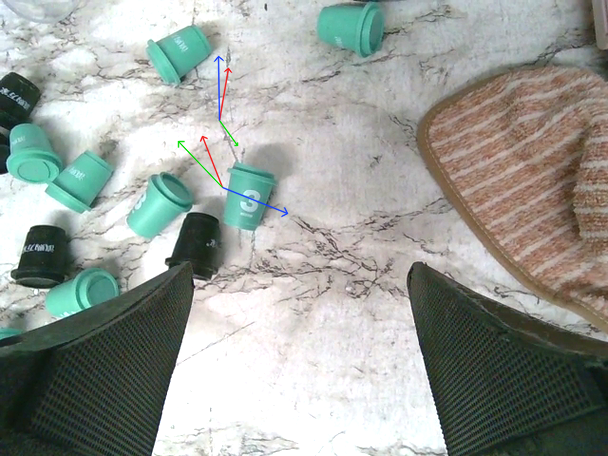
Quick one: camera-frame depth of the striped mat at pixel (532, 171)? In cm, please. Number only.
24.6
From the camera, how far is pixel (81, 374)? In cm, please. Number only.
7.4
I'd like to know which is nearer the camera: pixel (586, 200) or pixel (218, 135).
pixel (586, 200)
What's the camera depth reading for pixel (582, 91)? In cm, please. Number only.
21.6
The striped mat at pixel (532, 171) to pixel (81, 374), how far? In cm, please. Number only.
26.9
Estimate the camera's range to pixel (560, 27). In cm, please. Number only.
26.5
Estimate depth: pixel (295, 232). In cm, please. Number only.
27.2
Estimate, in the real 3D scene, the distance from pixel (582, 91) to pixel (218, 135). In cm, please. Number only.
24.5
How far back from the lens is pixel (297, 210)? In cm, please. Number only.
27.4
